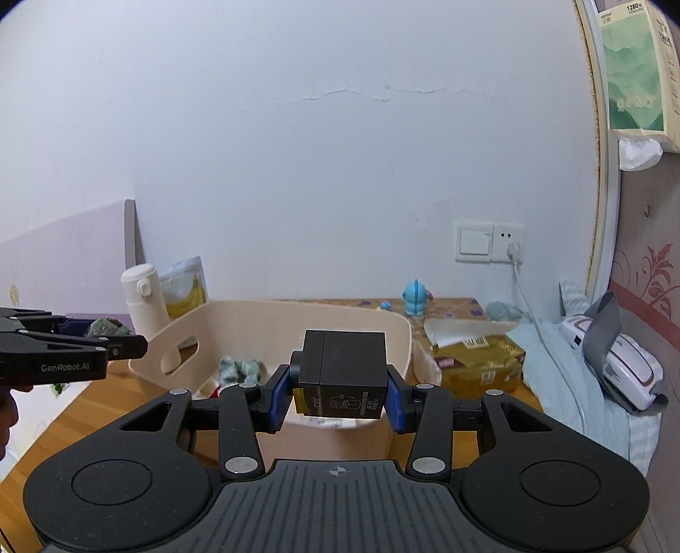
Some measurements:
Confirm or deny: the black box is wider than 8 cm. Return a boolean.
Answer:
false
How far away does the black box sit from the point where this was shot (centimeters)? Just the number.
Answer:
11.8
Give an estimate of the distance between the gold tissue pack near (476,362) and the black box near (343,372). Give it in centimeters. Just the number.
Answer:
29.6
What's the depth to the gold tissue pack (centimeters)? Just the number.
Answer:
35.6
